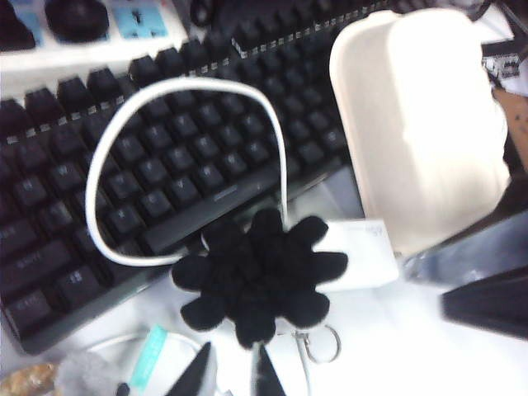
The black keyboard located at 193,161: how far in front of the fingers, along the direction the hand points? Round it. 15 centimetres.
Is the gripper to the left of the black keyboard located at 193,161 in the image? No.
